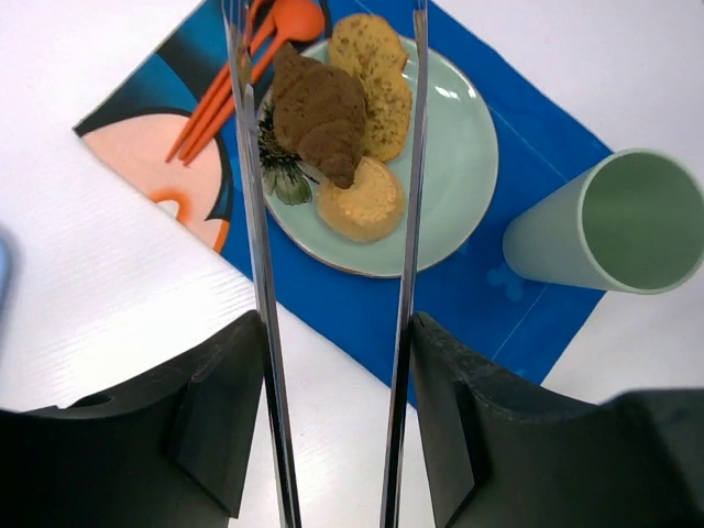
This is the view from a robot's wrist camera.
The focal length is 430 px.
> Tell me the distance between the camera and the brown croissant. Reply in plain English.
The brown croissant is at a depth of 28.9 cm.
> Please check if the fingers are aligned to the brown croissant within 2 cm.
no
> Identify whether the blue placemat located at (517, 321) is left or right of the gripper in the image. Reply in plain English.
To line up with the blue placemat, the gripper must shift right.
> Left or right: where is the round bun relative to the jaws? Reply in plain English.
Relative to the end effector, the round bun falls on the right.
> How close are the fingertips to the green plate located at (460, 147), distance-wise? Reply in plain English.
From the end effector fingertips to the green plate it is 25.9 cm.
